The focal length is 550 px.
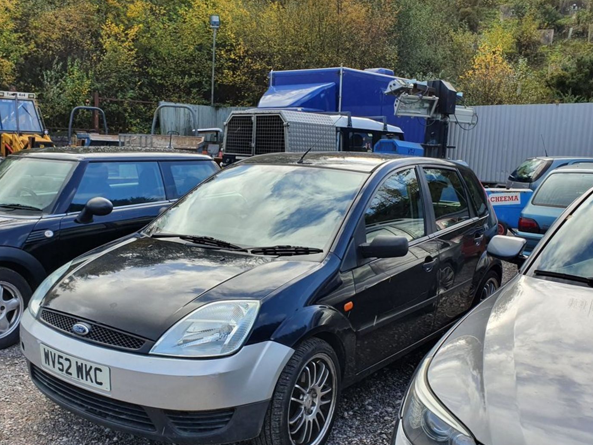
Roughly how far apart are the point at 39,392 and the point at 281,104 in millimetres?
9796

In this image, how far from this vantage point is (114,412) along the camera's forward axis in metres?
2.70

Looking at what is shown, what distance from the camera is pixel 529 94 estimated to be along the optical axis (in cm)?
2467

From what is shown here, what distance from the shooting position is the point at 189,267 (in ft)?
10.4

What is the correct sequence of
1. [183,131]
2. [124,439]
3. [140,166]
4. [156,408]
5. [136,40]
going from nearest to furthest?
[156,408] < [124,439] < [140,166] < [183,131] < [136,40]

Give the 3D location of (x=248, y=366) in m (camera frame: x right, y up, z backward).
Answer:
(-0.23, -0.69, -2.60)

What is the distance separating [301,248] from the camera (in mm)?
3287

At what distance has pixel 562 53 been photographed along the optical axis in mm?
26936

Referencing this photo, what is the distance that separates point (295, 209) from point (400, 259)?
30.4 inches

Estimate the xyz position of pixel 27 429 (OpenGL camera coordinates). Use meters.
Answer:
(-1.60, -1.23, -3.14)

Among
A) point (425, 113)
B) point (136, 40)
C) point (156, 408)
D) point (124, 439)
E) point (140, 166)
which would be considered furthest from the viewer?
point (136, 40)

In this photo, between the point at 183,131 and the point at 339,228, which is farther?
the point at 183,131

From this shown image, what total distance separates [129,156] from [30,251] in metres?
1.47

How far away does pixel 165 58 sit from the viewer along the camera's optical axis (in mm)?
27586

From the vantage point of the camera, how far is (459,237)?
443 cm

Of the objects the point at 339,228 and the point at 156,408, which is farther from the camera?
the point at 339,228

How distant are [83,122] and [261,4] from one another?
11.0m

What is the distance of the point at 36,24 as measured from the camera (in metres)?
25.2

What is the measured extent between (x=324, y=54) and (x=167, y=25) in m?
8.54

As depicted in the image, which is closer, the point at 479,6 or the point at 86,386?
the point at 86,386

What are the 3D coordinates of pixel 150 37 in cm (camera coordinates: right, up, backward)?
(-733, 923, -2786)

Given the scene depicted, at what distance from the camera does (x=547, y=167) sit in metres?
11.2

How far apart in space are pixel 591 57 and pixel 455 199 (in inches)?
851
